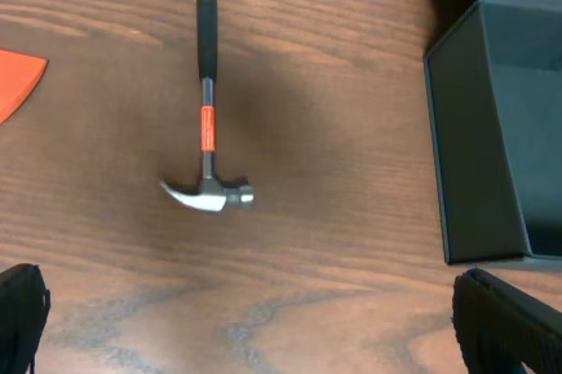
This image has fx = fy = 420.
The hammer handle at pixel column 206, row 1 relative to the end effector axis, up/down, as seen from the wrist camera? Tell me briefly.
Answer:
0.9 in up in the wrist view.
How far in front of the end effector tip, along its axis, is the hammer handle at pixel column 206, row 1? Tell me briefly.
Answer:
Approx. 11.8 in.
How far apart sideways are the gripper tips and the hammer handle at pixel column 206, row 1, and in what direction? Tell me briefly.
Answer:
Approximately 1.5 in left.
